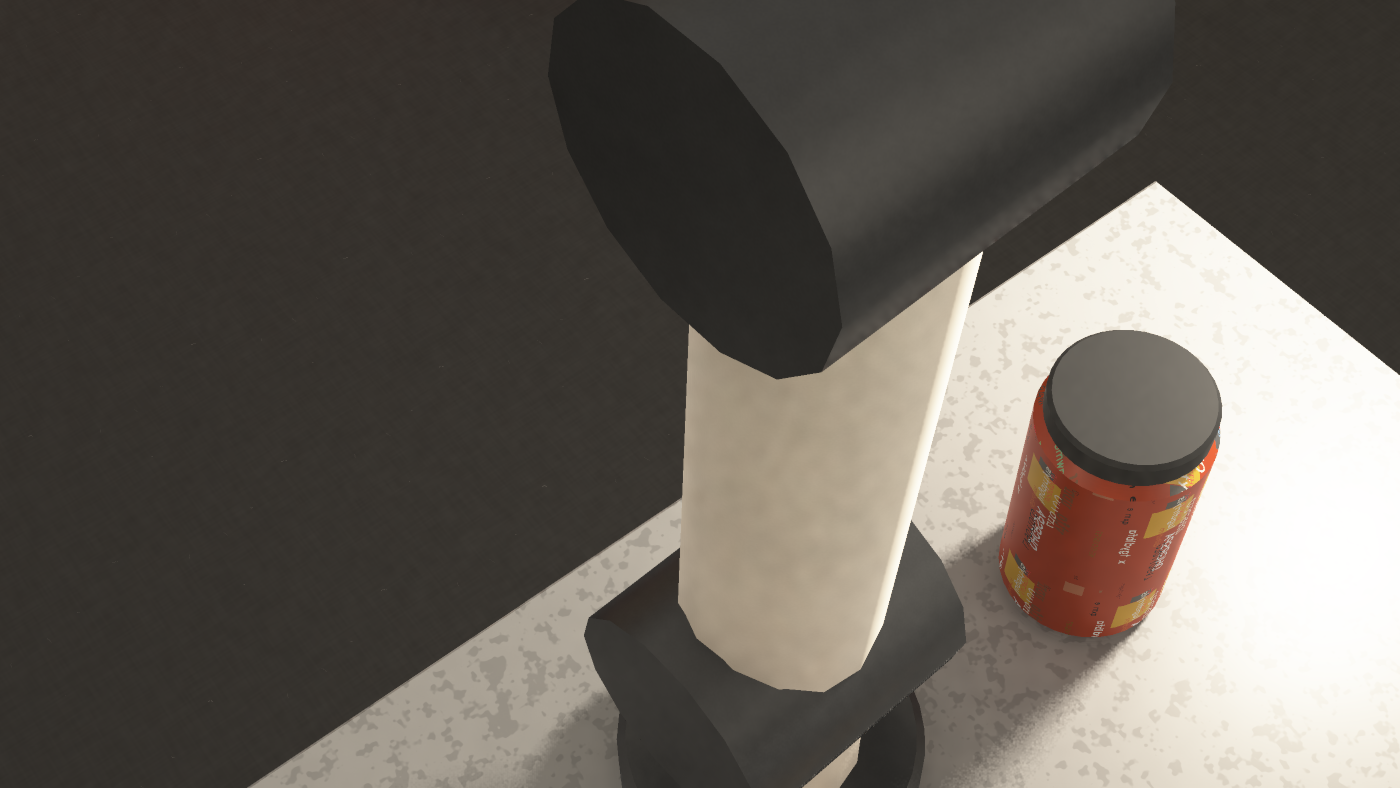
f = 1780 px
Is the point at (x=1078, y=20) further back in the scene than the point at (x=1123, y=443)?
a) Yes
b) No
b
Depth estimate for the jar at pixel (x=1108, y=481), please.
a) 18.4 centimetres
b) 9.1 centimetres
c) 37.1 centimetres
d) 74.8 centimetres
d
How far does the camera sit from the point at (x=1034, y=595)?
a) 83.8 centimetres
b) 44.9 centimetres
a
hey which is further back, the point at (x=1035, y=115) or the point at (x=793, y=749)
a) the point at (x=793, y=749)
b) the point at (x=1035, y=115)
a
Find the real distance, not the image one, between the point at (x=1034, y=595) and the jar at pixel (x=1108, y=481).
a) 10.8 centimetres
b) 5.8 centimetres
a
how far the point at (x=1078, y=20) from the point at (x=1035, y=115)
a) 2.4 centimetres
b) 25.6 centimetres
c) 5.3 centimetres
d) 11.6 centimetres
a
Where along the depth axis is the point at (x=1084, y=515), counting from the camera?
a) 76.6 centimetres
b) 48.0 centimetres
a
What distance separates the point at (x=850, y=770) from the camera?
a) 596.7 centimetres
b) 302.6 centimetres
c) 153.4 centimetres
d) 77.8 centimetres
d
